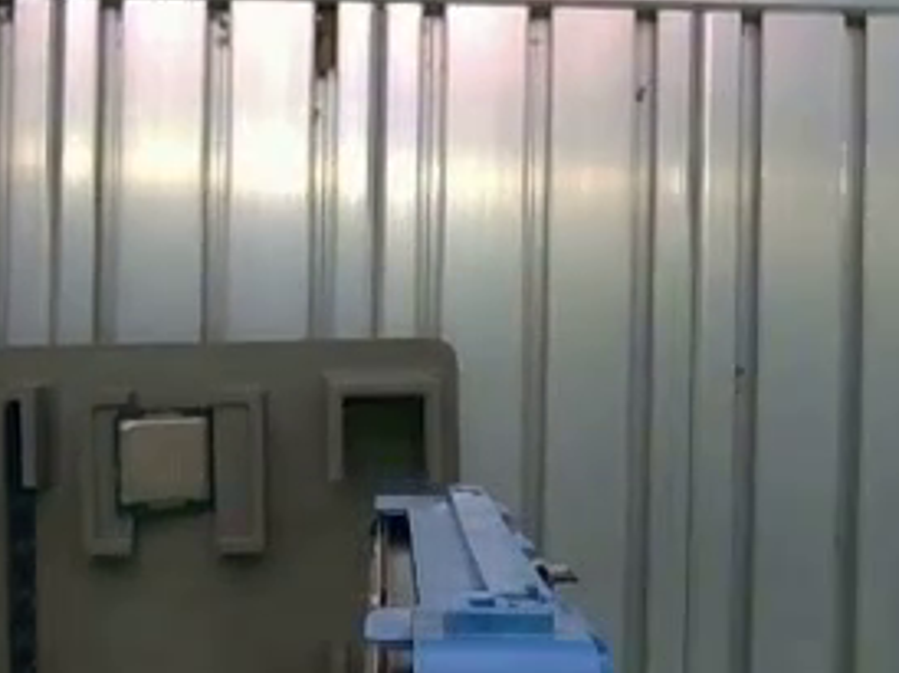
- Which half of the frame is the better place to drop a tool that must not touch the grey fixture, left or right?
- right
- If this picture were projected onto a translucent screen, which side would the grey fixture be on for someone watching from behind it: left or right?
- right
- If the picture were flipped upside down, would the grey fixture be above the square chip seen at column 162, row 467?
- yes
